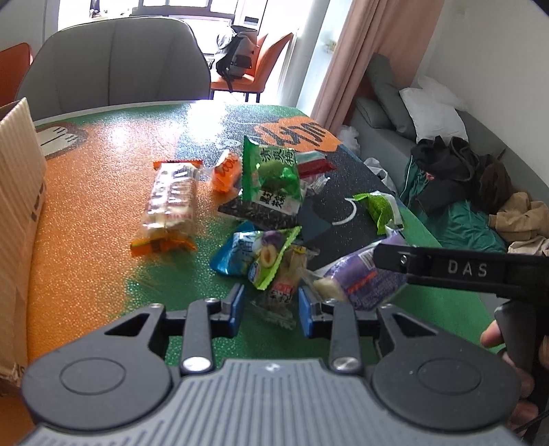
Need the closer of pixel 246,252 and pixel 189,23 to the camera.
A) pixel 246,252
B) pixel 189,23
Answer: A
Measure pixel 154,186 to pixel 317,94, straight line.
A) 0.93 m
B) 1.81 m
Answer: B
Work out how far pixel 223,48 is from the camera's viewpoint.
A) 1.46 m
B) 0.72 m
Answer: A
